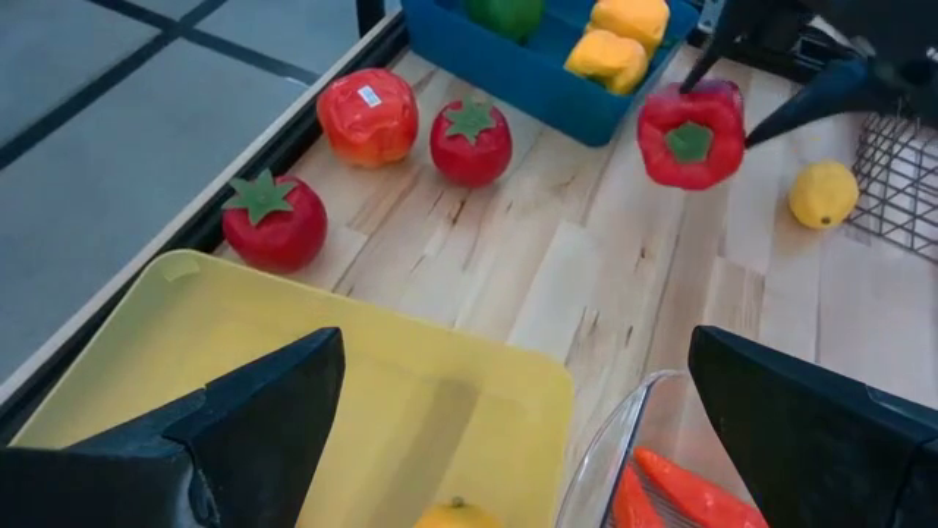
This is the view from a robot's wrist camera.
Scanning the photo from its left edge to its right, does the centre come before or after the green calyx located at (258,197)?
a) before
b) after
b
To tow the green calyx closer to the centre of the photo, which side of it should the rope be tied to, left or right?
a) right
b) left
a
